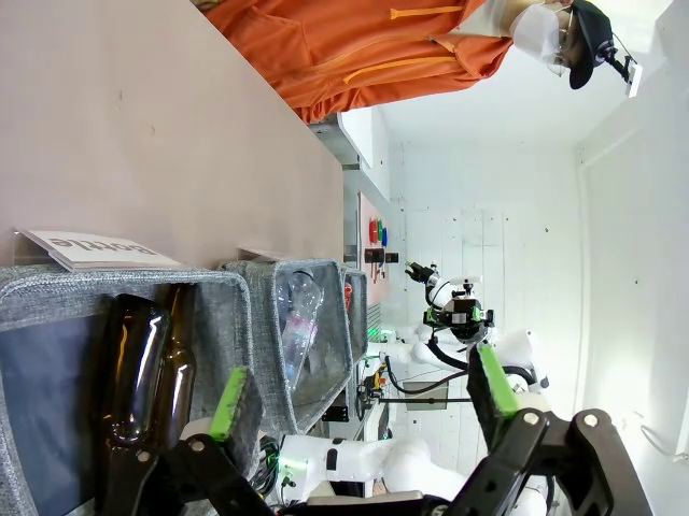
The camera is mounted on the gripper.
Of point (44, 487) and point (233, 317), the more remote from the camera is point (233, 317).
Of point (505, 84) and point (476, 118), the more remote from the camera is point (476, 118).
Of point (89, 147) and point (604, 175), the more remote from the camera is point (604, 175).
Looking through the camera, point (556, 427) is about 9.4 cm away.
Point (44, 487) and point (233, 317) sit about 25.0 cm from each other.
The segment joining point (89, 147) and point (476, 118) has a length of 309.0 cm.
